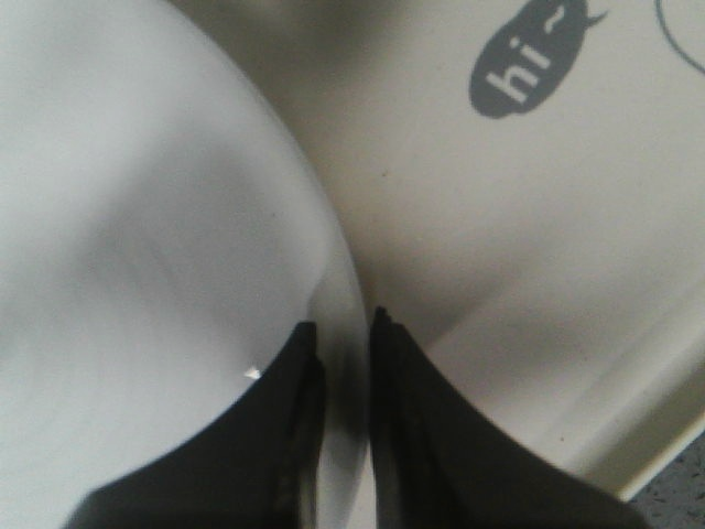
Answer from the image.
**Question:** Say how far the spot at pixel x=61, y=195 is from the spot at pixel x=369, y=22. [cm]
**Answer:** The Euclidean distance from the spot at pixel x=61, y=195 to the spot at pixel x=369, y=22 measures 8.0 cm.

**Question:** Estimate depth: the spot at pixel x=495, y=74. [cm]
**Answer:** The spot at pixel x=495, y=74 appears at a camera distance of 12.1 cm.

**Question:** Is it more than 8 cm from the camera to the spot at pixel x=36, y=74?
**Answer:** Yes

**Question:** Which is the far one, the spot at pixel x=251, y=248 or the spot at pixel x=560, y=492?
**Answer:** In this photo, of the spot at pixel x=251, y=248 and the spot at pixel x=560, y=492, the more distant one is the spot at pixel x=251, y=248.

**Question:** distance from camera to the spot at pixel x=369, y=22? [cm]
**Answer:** The camera depth at the spot at pixel x=369, y=22 is 11.8 cm.

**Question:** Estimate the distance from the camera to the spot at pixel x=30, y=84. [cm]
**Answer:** The spot at pixel x=30, y=84 is at a depth of 11.9 cm.

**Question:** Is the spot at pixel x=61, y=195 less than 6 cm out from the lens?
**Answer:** No

